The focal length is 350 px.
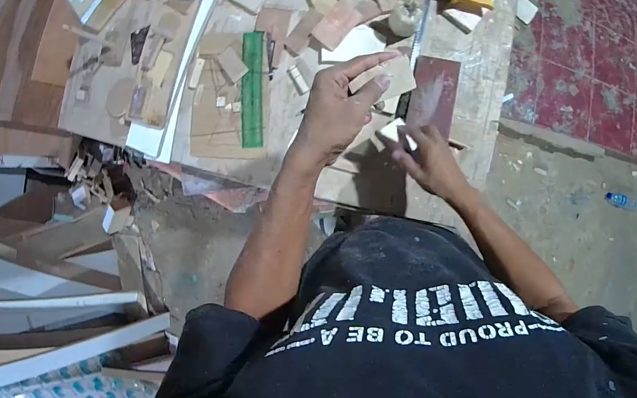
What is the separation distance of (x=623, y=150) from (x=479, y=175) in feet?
4.070

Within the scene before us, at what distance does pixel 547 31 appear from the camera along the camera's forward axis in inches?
44.54

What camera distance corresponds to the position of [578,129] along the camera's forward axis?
3.963 ft

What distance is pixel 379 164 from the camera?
0.716 metres

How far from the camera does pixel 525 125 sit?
1.234 meters

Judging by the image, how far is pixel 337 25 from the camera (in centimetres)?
64.0

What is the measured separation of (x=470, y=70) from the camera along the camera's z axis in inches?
26.40

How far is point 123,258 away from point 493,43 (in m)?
1.796

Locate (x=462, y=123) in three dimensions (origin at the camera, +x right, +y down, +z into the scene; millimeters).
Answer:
(302, -159, 677)

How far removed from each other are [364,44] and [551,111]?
1.050 m

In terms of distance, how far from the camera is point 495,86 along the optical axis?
0.667 meters

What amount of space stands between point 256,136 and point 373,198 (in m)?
0.280

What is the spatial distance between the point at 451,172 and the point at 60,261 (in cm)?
169.5

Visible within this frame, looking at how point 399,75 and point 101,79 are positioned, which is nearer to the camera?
point 399,75

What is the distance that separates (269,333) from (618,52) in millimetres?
1886

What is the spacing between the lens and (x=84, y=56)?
73.4 cm

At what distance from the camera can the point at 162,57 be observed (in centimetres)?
68.5

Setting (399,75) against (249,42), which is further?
(249,42)

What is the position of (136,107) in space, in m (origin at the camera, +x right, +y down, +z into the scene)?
(-0.420, -0.195, 0.693)

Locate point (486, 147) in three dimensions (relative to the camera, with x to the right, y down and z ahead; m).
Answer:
(0.362, -0.110, 0.685)
